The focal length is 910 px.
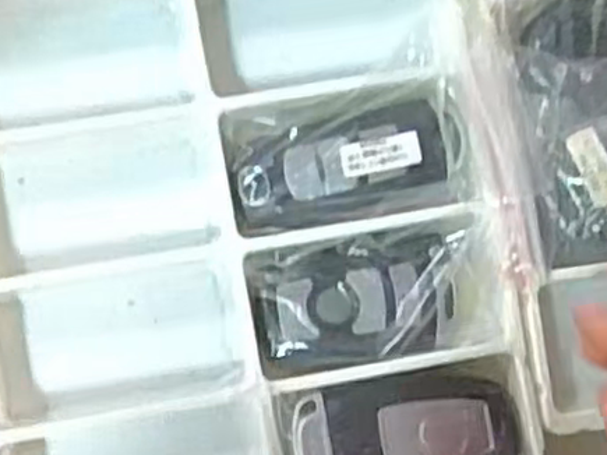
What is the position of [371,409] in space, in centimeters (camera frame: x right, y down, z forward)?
(2.2, 5.8, 29.1)

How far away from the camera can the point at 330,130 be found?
11.79 inches

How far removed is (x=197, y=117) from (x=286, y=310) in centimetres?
6.9

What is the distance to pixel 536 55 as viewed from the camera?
0.309 meters

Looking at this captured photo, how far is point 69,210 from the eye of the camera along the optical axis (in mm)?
305

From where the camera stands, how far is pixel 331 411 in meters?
0.287

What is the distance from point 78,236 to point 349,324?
96 millimetres

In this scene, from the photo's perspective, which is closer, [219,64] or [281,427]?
[281,427]

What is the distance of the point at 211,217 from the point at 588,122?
0.412 feet

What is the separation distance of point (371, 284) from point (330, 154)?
0.145 feet

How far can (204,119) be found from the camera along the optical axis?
0.980 ft

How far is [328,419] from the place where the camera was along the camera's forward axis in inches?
11.28

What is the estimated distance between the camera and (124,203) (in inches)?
12.21

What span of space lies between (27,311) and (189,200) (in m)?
0.066

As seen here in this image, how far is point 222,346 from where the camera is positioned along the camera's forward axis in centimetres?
30.5

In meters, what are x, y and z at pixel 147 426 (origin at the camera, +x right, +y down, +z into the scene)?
(-0.052, 0.066, 0.297)

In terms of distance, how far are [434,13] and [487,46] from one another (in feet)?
0.070

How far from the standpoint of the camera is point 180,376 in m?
0.302

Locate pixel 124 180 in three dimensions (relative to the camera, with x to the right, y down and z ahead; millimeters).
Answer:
(-61, -16, 311)
